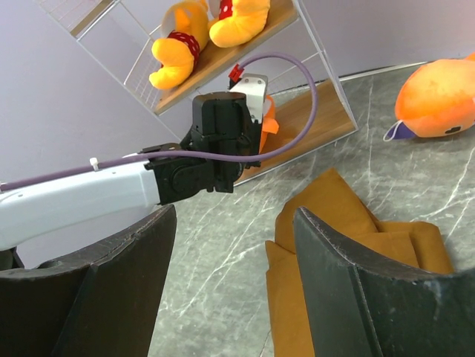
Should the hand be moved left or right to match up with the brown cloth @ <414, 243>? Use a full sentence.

For alignment with the brown cloth @ <414, 243>, the direction of travel is right.

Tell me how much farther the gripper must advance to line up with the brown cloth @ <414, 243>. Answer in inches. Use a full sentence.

The along-axis distance from the fingertips to the brown cloth @ <414, 243> works out to 3.1 inches.

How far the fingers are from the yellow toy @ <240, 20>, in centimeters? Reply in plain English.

Straight-line range from the fingertips to the yellow toy @ <240, 20>: 34.7 centimeters.

